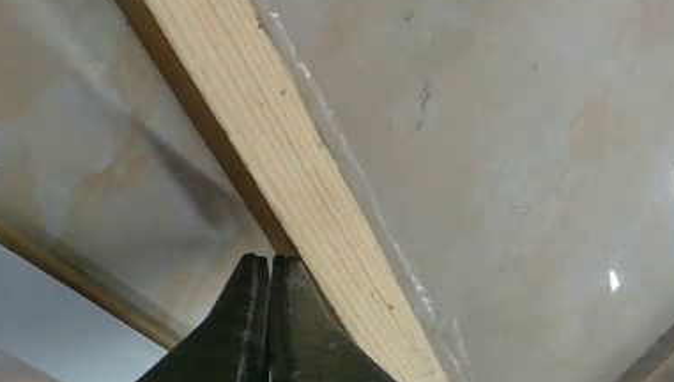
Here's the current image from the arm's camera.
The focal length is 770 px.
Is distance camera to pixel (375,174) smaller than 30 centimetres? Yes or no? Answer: Yes.
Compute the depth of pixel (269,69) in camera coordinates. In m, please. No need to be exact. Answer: Roughly 0.12 metres from the viewpoint.
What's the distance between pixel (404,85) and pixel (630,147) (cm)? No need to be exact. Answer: About 9 centimetres, straight-line.
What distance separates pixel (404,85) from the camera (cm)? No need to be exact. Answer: Close to 17 centimetres.
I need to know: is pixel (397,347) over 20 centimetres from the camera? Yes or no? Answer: No.
